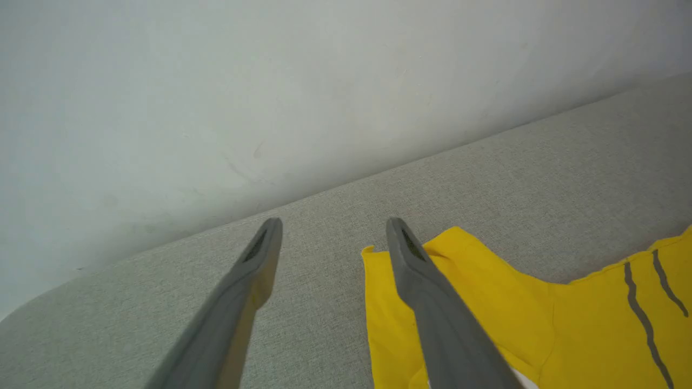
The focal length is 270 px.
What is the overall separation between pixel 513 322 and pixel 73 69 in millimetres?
380

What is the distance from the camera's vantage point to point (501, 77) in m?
0.322

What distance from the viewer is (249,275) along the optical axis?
76 millimetres

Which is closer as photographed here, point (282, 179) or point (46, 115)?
point (46, 115)

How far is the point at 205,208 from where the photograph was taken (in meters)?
0.368

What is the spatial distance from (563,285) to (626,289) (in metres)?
0.050

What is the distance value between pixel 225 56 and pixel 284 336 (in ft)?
0.750

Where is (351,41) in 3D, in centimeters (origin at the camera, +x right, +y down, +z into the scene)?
(0.6, -12.9, 23.7)

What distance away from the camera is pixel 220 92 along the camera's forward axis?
24.4cm

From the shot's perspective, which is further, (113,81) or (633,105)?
(633,105)

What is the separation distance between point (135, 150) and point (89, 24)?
127 millimetres

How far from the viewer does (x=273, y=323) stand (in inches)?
8.23

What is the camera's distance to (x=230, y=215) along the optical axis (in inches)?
15.49

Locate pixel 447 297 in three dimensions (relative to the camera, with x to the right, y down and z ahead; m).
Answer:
(0.027, 0.029, 0.069)

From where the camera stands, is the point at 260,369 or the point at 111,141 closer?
the point at 260,369

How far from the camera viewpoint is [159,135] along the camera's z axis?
0.263 metres

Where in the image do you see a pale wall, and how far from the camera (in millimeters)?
(216, 81), 234 millimeters

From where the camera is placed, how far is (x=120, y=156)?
270mm
